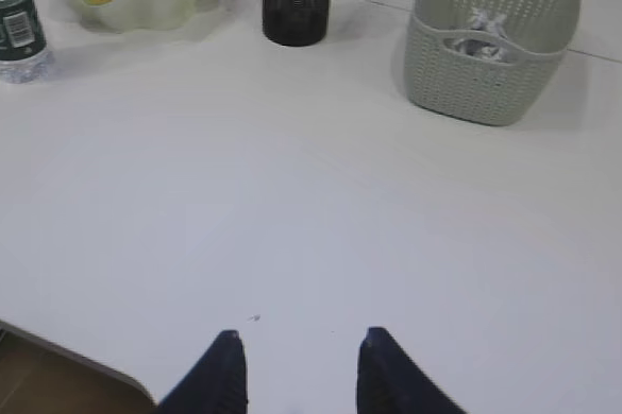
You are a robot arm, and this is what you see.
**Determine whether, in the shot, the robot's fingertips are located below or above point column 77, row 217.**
Below.

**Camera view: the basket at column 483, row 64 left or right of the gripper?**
Right.

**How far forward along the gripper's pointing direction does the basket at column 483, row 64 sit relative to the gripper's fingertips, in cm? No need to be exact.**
Approximately 39 cm.

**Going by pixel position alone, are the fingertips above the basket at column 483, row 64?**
No.

